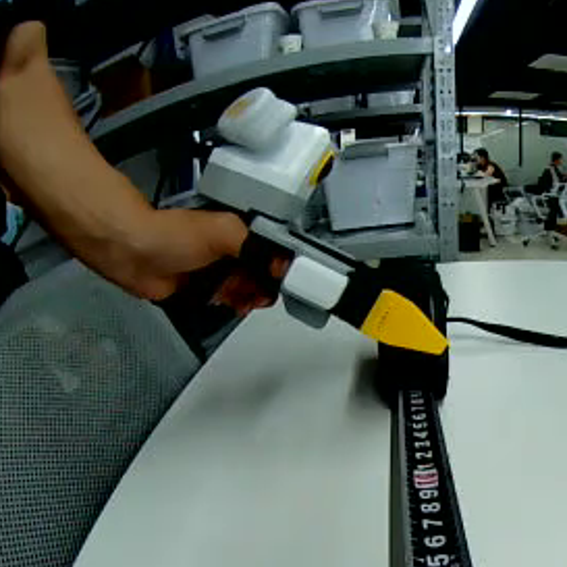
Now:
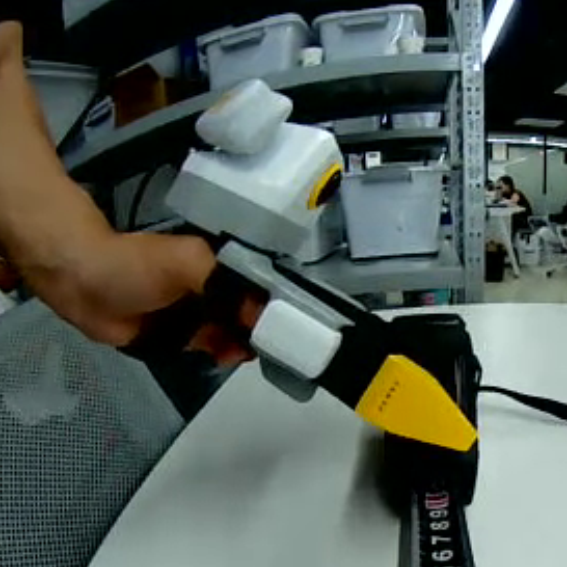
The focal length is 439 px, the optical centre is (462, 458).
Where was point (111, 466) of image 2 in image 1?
[138, 401]
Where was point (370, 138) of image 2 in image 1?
[346, 116]
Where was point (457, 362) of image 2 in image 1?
[427, 292]
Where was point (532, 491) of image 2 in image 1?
[489, 391]
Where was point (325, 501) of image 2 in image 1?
[326, 405]
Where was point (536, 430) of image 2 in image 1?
[495, 353]
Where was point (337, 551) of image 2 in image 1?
[338, 435]
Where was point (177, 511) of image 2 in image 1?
[203, 425]
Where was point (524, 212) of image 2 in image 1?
[499, 184]
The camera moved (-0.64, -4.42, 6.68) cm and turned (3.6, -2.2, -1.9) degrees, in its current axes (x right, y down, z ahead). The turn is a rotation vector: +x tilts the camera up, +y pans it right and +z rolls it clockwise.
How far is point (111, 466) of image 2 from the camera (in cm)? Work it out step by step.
Match in image 1: (138, 401)
Lens distortion: too large to triangulate
Depth ≈ 24.6 cm
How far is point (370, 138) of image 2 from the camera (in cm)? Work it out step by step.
Match in image 1: (346, 116)
Lens distortion: too large to triangulate
Depth ≈ 164.1 cm
